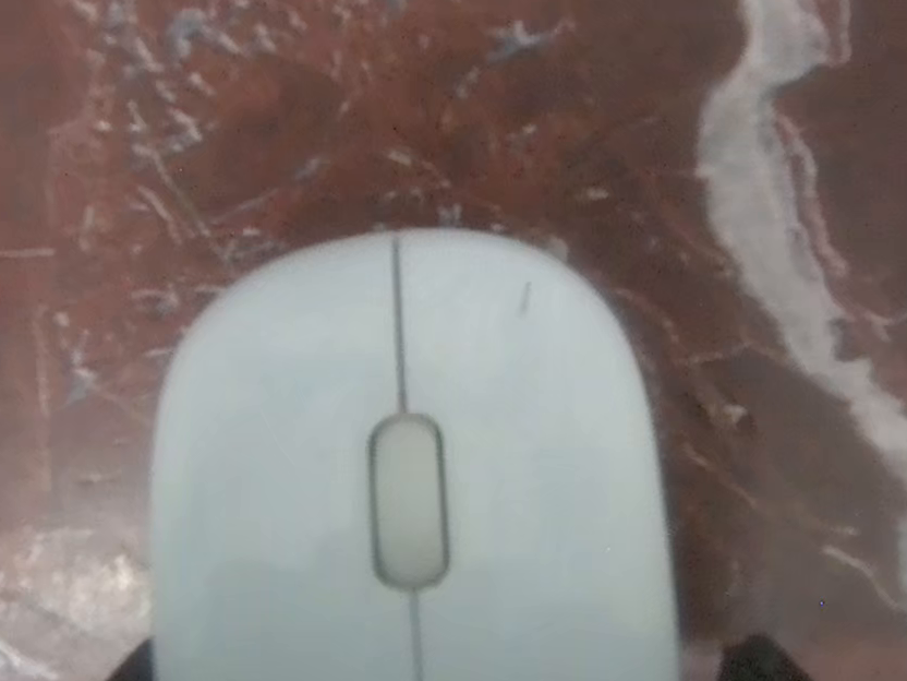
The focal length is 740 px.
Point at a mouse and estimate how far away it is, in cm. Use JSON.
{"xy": [415, 634], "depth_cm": 7.5}
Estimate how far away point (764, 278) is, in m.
0.10
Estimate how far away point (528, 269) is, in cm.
8.0
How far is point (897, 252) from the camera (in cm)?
9.5
